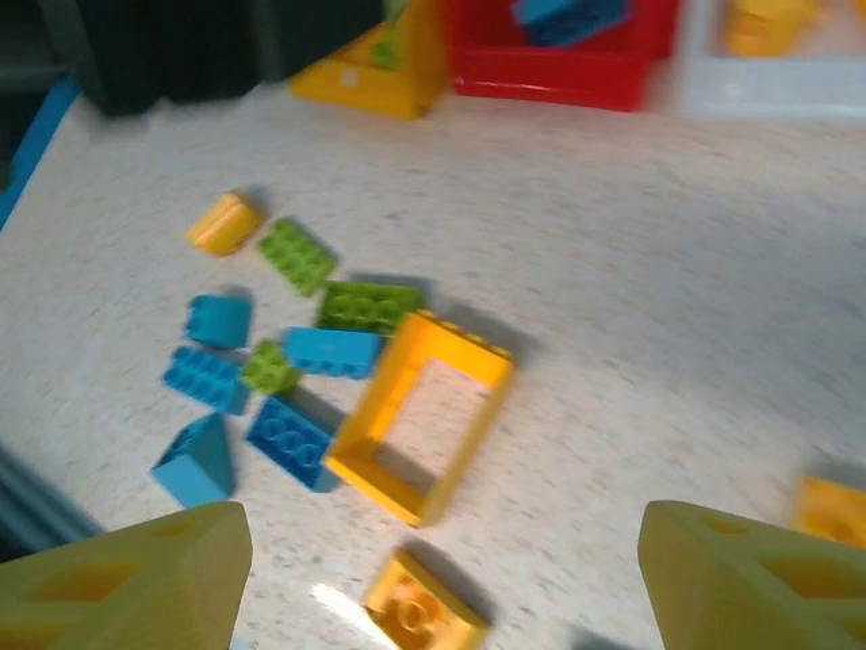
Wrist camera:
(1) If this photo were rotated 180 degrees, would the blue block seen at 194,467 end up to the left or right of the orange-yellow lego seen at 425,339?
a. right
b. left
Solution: a. right
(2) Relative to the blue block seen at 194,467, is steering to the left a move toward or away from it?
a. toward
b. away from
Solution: a. toward
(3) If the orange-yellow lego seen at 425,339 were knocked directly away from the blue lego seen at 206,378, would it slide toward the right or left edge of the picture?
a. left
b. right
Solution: b. right
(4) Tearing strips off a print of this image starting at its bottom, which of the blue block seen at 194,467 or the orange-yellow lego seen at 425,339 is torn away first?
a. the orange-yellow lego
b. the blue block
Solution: b. the blue block
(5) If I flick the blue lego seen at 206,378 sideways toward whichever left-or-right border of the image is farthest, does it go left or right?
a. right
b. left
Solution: a. right
